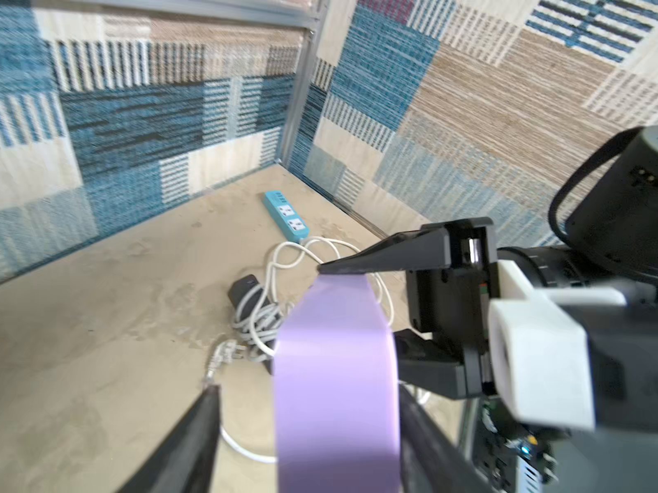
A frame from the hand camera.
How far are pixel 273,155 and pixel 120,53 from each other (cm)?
~51.6 cm.

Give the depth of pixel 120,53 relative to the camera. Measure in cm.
~37.3 cm.

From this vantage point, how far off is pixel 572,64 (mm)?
~505 mm.

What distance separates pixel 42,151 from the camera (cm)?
~35.4 cm.

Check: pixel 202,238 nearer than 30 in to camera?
Yes.

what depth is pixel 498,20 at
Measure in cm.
~51.8 cm.

